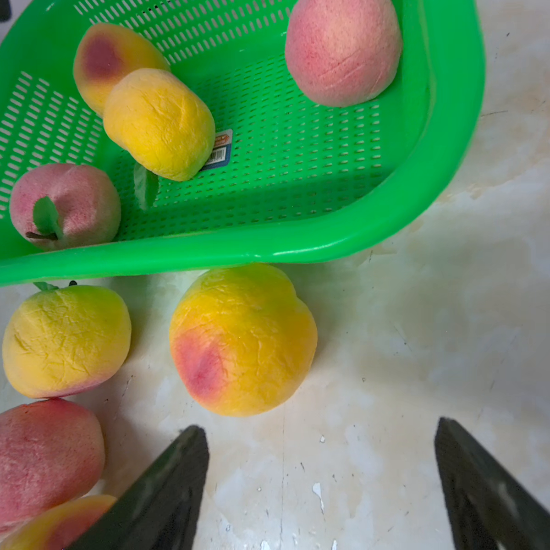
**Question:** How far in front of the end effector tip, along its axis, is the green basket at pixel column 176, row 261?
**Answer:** 5.7 cm

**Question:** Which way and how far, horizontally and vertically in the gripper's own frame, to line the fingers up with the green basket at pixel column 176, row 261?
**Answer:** left 6.3 cm, up 3.0 cm

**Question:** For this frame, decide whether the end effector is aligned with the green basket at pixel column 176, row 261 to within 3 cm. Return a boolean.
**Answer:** false

